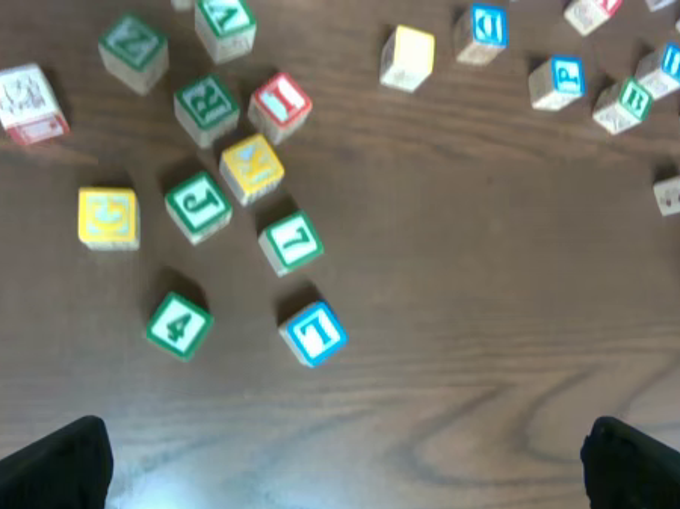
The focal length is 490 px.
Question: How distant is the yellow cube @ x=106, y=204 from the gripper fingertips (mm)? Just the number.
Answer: 243

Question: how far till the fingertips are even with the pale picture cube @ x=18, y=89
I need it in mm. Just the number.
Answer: 222

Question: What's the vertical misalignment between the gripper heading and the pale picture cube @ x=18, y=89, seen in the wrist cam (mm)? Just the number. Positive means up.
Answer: 44

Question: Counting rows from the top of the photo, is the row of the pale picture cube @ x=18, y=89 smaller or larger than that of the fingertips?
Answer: smaller

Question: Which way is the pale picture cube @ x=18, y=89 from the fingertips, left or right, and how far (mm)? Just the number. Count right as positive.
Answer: -184

